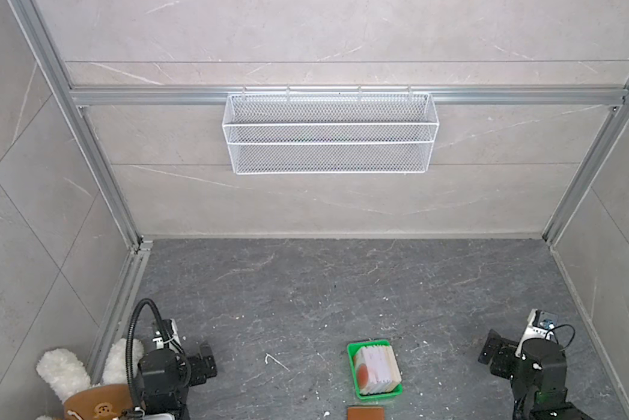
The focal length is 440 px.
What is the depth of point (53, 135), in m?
0.912
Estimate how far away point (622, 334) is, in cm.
99.9
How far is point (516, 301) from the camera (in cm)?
109.9
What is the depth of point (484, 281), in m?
1.142
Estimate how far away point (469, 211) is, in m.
1.201
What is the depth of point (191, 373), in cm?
85.1
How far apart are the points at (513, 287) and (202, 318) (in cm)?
79.4
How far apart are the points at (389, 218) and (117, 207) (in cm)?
73.0
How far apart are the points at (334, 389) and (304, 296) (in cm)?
25.9
